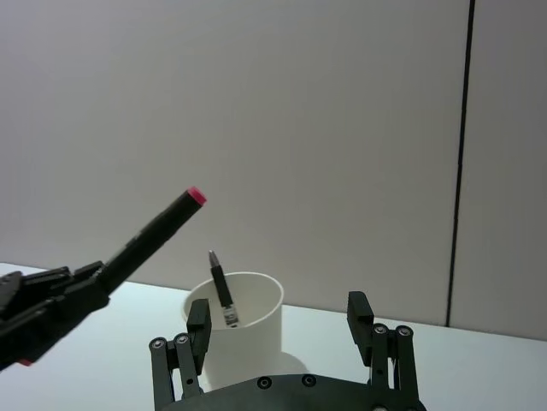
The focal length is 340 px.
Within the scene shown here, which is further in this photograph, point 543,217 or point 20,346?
point 543,217

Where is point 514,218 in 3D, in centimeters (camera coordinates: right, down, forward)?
(24.0, 1.3, 32.8)

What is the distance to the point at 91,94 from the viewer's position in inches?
18.28

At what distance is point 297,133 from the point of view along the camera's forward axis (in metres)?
0.379

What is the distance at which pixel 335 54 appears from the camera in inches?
13.20

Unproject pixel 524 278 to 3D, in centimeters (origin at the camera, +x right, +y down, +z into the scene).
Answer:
(26.2, 7.5, 34.4)

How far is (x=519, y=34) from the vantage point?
0.279m

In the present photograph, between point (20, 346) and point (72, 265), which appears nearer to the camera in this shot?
point (20, 346)

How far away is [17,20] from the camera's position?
0.466m

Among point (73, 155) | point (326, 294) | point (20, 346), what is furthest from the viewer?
point (73, 155)

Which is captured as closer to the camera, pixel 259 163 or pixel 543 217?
pixel 543 217

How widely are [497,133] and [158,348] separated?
0.333 meters

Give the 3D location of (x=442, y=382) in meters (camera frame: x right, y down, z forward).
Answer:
(0.163, 0.168, 0.318)

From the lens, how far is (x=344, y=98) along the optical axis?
34.7 centimetres

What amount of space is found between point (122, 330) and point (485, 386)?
1.396 feet

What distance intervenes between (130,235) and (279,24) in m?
0.381

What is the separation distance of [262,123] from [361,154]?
4.61 inches

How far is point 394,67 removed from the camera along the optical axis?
1.051 feet

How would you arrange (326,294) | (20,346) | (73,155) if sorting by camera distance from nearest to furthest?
(20,346)
(326,294)
(73,155)

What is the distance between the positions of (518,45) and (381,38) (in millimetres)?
112

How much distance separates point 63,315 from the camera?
194 mm

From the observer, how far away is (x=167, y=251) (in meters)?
0.518

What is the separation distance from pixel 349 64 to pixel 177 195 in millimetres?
282
